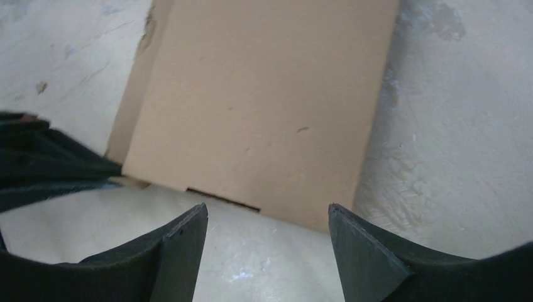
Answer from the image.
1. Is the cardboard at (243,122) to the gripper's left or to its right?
The cardboard at (243,122)? left.
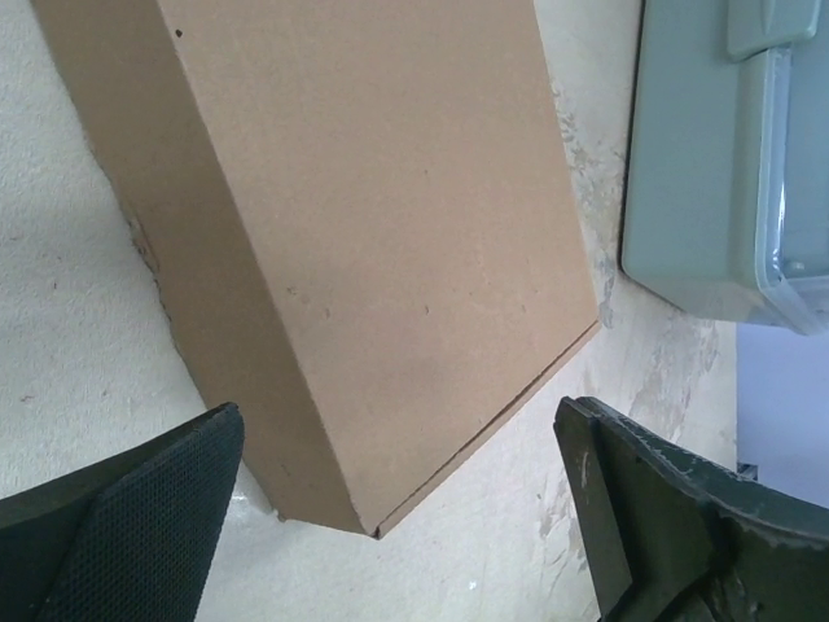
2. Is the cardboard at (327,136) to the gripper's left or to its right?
The cardboard at (327,136)? left.
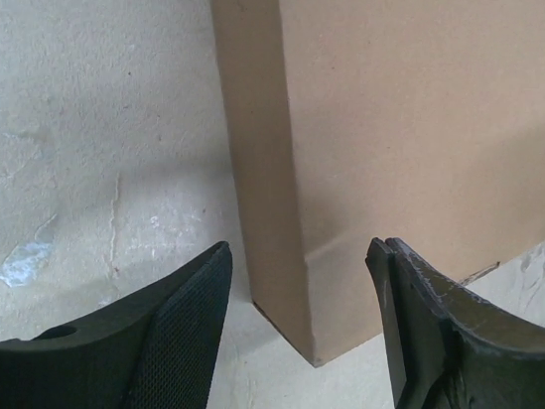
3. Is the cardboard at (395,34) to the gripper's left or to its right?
The cardboard at (395,34)? right.
